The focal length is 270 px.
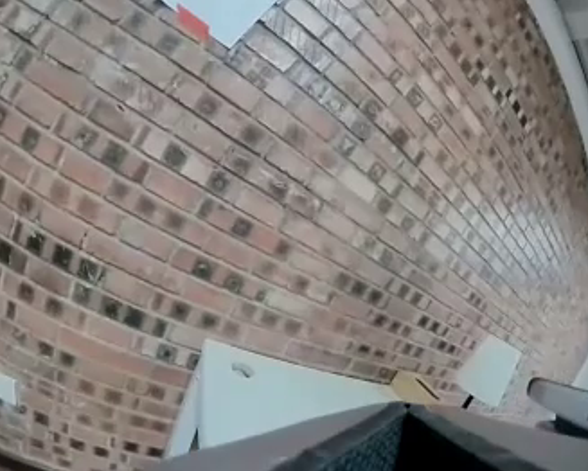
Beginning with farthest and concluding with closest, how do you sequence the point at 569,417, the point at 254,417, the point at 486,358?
the point at 486,358
the point at 254,417
the point at 569,417

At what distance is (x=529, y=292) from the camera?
1.04 meters

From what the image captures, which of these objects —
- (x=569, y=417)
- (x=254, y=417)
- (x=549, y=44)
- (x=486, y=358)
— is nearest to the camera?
(x=569, y=417)

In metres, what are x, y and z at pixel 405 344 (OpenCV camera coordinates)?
(0.381, 0.394, 0.865)

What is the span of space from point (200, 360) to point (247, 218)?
0.35 metres

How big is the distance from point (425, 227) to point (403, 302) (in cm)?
26.5

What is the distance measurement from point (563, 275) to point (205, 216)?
1.94 m

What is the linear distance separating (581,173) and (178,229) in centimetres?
191.5

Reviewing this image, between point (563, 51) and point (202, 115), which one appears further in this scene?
point (563, 51)

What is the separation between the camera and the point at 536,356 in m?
1.25

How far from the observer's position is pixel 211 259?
25.99 inches

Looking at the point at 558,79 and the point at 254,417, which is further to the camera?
the point at 558,79

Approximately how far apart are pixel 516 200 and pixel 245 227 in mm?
1035

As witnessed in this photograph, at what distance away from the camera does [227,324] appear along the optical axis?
699 millimetres

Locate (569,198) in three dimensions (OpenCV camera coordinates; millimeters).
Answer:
(1451, -276, 981)

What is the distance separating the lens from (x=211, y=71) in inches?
22.82

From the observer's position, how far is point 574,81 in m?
0.81

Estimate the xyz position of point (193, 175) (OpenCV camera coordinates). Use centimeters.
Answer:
(-21.8, -12.8, 61.8)

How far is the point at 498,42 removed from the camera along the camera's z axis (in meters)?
0.69

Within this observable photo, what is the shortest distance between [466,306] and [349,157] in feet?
2.51

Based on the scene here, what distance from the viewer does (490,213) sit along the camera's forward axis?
0.84m

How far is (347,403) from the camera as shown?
0.66m
